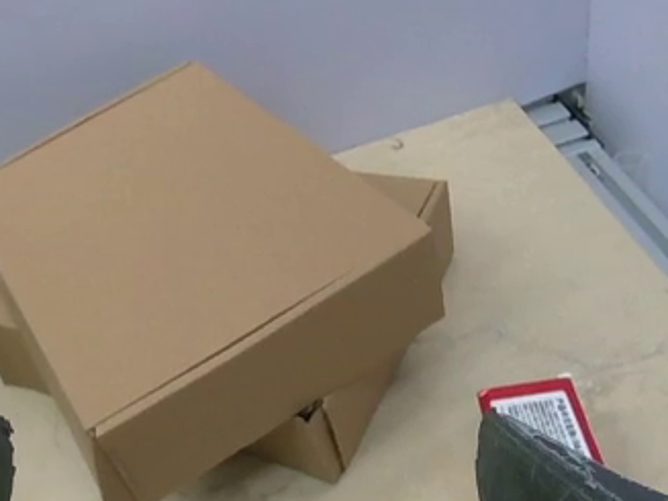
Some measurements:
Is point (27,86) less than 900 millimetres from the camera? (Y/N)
Y

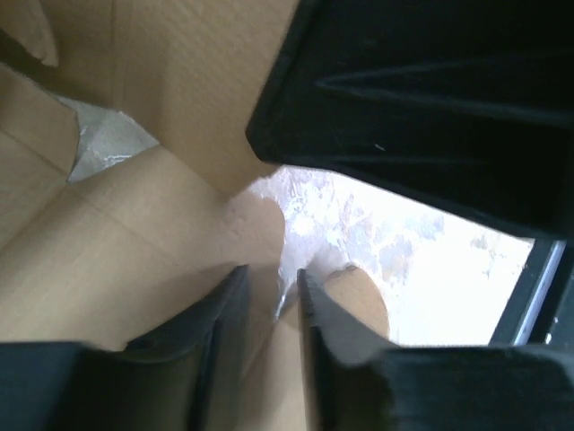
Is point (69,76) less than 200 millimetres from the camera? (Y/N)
Y

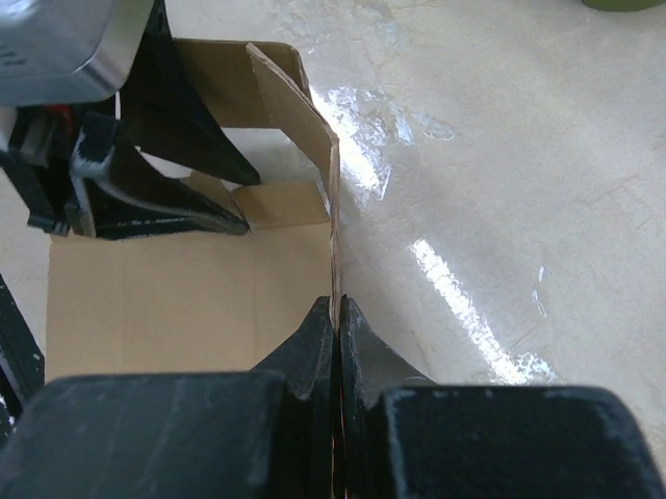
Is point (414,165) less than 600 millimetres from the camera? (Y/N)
Y

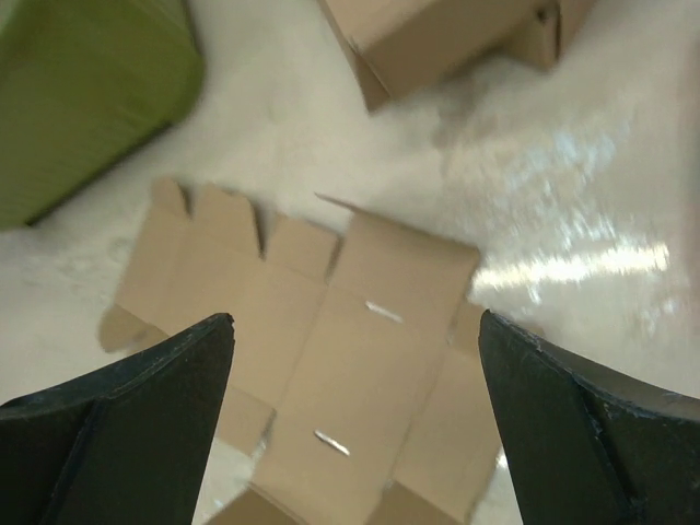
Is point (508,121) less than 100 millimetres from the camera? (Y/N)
N

